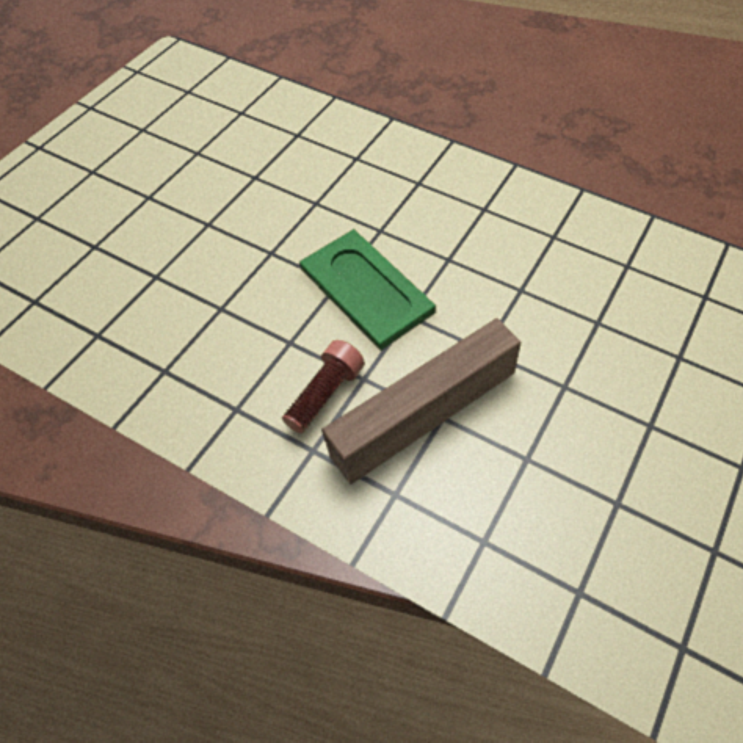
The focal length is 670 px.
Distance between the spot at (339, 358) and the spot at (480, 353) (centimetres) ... 8.2
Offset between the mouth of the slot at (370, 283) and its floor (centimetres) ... 0.5
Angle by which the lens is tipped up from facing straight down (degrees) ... 32
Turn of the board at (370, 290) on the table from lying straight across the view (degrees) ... 52
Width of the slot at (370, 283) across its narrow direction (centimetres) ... 2.3
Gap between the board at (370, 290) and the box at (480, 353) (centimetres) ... 4.2
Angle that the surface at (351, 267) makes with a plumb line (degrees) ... 90
